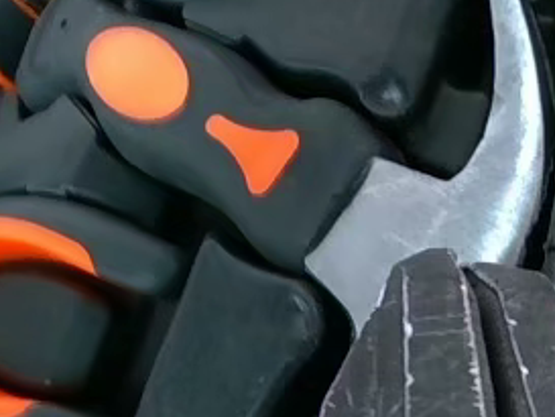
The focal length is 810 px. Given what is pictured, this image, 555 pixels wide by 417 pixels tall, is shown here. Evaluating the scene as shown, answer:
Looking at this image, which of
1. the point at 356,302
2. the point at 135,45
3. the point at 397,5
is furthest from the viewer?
the point at 135,45

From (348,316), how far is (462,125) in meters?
0.041

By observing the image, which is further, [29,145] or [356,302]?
[29,145]

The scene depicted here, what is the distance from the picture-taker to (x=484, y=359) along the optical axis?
6.9 cm

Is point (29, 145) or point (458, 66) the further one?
point (29, 145)

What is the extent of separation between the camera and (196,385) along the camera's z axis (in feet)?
0.481

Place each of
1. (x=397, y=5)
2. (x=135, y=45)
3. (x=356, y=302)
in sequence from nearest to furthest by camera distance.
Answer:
(x=356, y=302), (x=397, y=5), (x=135, y=45)

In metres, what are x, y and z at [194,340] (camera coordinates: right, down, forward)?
(-0.015, 0.024, 0.150)

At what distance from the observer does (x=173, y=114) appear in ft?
0.560

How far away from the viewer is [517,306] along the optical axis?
77 millimetres

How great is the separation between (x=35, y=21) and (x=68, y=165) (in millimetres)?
61

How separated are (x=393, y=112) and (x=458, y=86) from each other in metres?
0.014

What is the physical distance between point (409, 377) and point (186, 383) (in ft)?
0.285

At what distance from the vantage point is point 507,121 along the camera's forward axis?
0.427 feet

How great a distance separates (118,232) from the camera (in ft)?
0.565

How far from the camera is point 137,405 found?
0.535ft

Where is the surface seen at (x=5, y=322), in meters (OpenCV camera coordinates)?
(-0.059, 0.025, 0.186)

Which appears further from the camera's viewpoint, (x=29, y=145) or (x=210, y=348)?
(x=29, y=145)

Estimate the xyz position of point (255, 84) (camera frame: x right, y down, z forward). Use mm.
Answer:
(-4, -25, 168)

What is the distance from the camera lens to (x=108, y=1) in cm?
21.0

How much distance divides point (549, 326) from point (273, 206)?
3.27 inches

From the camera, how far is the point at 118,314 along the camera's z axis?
0.176 meters

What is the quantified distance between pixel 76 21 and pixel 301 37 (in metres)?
0.066
